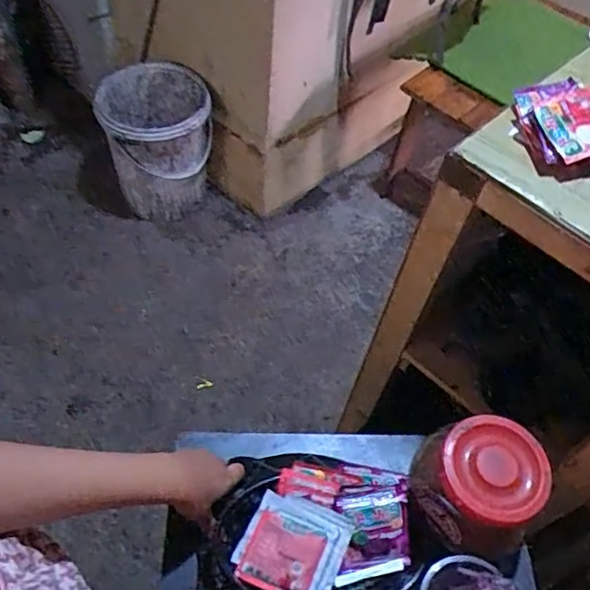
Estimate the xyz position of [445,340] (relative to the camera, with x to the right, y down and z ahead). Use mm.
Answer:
(199, 61, 801)

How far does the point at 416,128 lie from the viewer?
1.894 m

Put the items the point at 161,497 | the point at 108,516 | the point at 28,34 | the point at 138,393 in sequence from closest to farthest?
the point at 161,497 → the point at 108,516 → the point at 138,393 → the point at 28,34

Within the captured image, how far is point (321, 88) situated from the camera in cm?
162.2

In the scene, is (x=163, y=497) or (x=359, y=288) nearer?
(x=163, y=497)

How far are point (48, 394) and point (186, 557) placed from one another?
2.951 ft

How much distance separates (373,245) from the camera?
174.1 cm

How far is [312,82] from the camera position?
1.606m

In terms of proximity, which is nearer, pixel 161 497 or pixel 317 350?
pixel 161 497

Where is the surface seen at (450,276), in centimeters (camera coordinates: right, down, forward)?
(20.0, -2.4, 77.7)

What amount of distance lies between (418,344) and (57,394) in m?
0.929

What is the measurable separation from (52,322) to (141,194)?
402mm

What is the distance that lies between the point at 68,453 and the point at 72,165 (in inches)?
53.44

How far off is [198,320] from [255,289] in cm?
17.4

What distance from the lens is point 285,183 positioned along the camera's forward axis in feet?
5.599

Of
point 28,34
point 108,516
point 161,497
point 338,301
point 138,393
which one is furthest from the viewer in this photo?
point 28,34

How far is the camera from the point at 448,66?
1.587 m

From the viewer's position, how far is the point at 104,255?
63.94 inches

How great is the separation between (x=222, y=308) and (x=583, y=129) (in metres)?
1.105

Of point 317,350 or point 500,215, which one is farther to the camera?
point 317,350

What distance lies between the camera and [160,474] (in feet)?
1.800

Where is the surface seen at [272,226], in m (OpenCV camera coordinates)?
(-0.065, -0.196, 1.723)

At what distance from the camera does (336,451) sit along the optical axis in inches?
28.24
